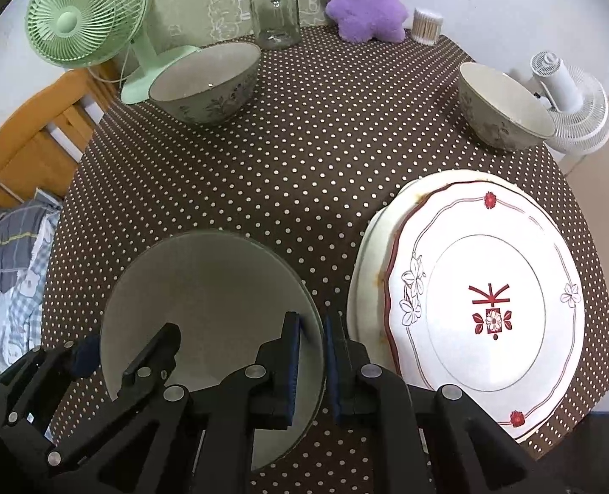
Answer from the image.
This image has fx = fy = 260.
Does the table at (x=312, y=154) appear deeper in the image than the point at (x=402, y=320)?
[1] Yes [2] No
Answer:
1
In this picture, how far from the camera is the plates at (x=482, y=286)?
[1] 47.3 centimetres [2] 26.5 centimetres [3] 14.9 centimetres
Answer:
3
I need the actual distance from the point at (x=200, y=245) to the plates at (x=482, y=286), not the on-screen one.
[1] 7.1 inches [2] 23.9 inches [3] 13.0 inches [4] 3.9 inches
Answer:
1
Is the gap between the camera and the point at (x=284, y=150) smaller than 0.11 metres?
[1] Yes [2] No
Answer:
2
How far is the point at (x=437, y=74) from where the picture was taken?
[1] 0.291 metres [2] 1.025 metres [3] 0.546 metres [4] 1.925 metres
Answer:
1
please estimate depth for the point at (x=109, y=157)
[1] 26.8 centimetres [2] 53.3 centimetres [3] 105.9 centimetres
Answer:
1
